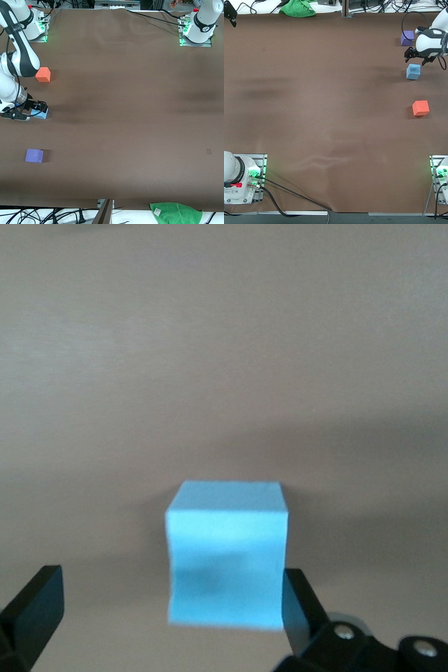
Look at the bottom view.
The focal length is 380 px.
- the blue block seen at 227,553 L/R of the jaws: Right.
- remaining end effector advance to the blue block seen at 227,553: 0.9 inches.
